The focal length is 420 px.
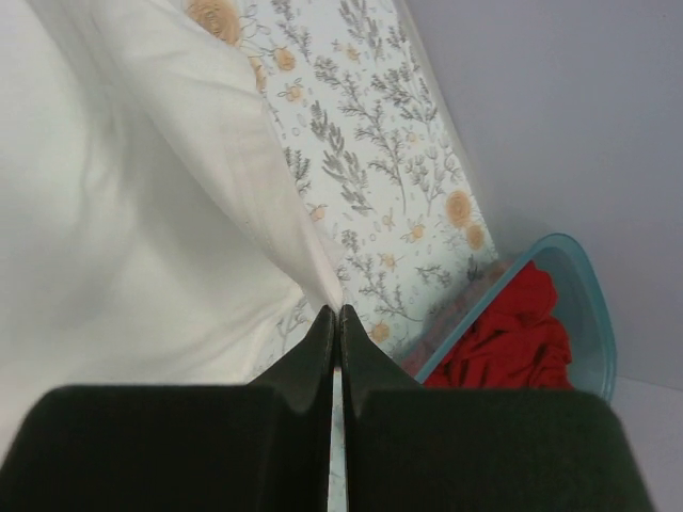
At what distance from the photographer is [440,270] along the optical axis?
0.44 m

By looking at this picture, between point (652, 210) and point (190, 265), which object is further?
point (652, 210)

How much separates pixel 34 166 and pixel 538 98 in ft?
1.33

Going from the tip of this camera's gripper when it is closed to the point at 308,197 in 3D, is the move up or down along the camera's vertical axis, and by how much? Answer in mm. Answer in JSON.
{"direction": "up", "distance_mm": 72}

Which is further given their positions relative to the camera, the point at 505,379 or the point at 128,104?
the point at 505,379

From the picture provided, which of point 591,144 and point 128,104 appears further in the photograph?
point 591,144

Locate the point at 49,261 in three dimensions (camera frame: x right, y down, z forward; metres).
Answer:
(-0.177, 0.001, 0.251)

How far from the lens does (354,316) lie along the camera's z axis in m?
0.13

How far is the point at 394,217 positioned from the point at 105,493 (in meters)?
0.39

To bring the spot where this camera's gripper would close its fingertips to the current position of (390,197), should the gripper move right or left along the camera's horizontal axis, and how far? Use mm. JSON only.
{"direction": "right", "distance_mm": 47}

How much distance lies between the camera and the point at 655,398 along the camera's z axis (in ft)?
1.59

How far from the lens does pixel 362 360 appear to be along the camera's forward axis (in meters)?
0.09

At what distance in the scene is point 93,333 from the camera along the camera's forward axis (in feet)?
0.88

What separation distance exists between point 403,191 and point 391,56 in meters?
0.13

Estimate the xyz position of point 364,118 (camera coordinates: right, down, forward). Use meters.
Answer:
(0.021, -0.129, 0.382)

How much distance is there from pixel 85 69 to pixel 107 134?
0.131ft

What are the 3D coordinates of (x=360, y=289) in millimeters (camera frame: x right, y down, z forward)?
(17, 26, 383)

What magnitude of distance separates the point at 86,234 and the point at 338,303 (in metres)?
0.20

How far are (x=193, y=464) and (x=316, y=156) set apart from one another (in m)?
0.34

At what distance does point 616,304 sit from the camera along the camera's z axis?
46.7cm

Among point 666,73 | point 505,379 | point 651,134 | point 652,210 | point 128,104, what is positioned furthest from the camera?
point 505,379

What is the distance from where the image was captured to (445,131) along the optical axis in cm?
44.1

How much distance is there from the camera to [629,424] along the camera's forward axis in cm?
47.7

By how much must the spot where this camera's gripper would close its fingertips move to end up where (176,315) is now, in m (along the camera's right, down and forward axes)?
(-0.114, 0.019, 0.143)

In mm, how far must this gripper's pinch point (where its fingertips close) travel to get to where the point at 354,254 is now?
232

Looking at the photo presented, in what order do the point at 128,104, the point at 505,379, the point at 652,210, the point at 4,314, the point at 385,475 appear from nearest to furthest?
the point at 385,475 → the point at 4,314 → the point at 128,104 → the point at 652,210 → the point at 505,379

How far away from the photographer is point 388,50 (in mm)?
395
